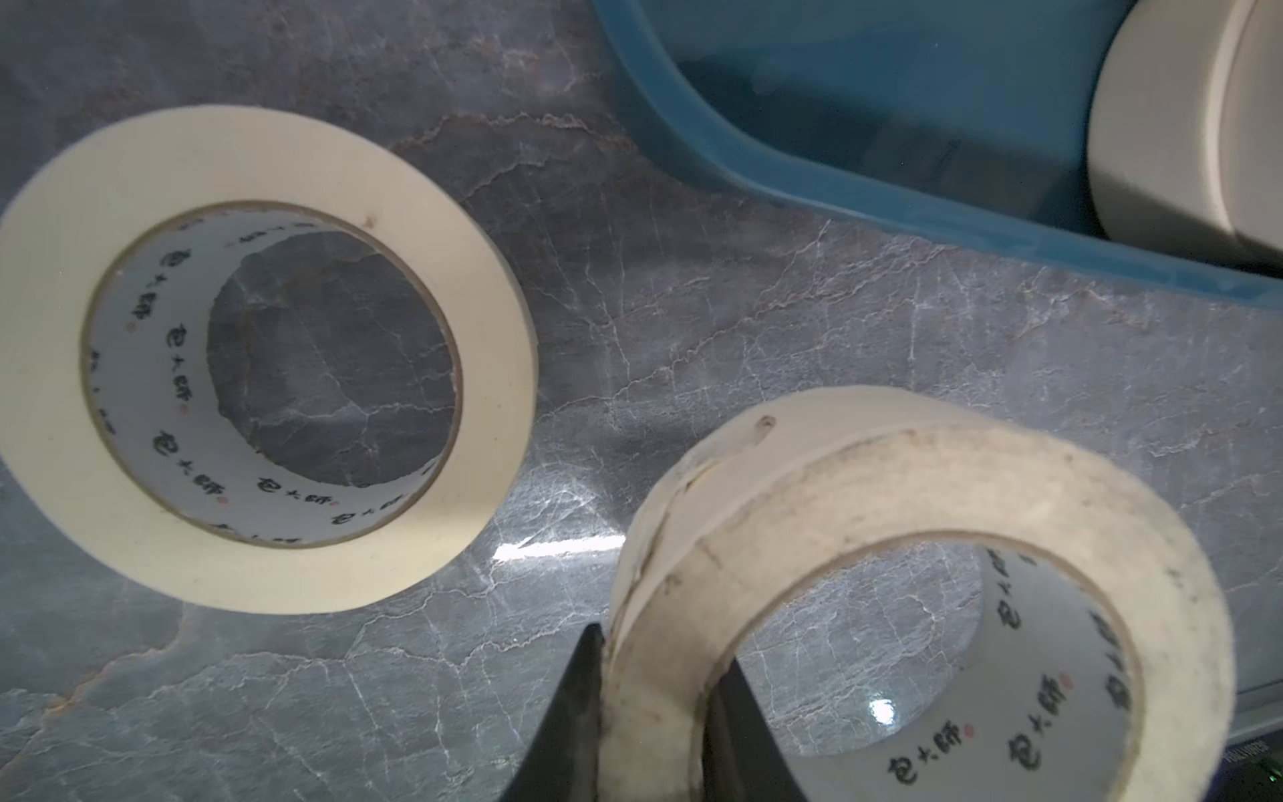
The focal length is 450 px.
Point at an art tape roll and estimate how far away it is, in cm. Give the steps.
Position in the image: (131, 226)
Edge pixels: (268, 110), (268, 611)
Size in the image = 611 - 110 = 501 px
Physical size ~ 11.5 cm
Distance from the camera = focal length * physical size / size in the image = 450 * 11.5 / 501 = 10.3 cm
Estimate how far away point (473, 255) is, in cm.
11.3
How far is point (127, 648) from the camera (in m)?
0.144
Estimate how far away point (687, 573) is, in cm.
6.6
